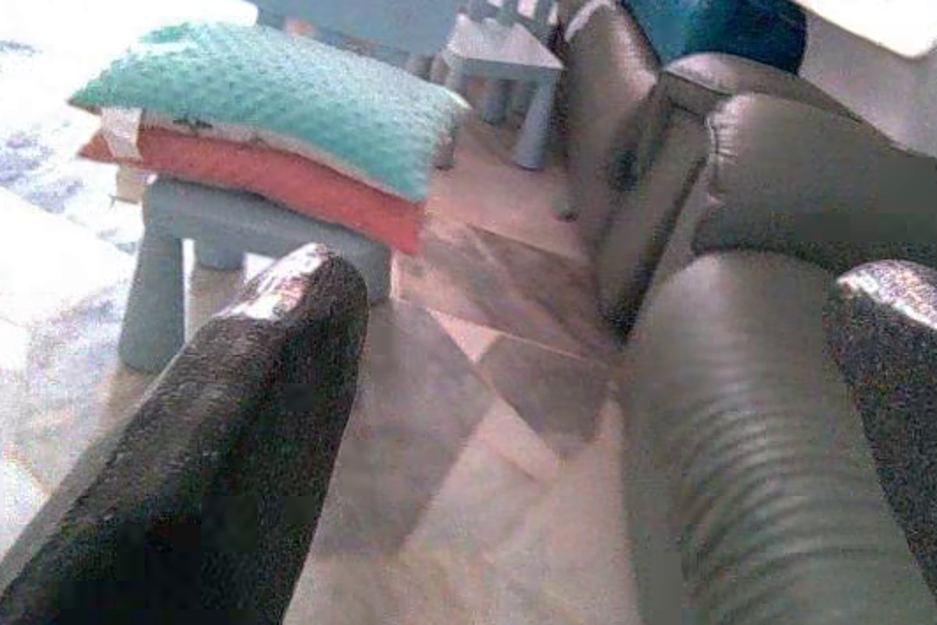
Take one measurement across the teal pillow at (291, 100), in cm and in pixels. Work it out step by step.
Real size ≈ 40.6 cm
Edges: (126, 53), (440, 142)
Apparent size = √((440 − 126)² + (142 − 53)²) = 326 px
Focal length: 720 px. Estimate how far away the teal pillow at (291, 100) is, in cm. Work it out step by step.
Distance = focal length × real size / apparent size = 720 × 40.6 / 326 = 89.7 cm
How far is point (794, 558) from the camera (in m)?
0.581
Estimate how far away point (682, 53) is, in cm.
131.4
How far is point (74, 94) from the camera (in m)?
0.873
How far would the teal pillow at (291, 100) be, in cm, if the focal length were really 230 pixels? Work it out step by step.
Distance = focal length × real size / apparent size = 230 × 40.6 / 326 = 28.6 cm
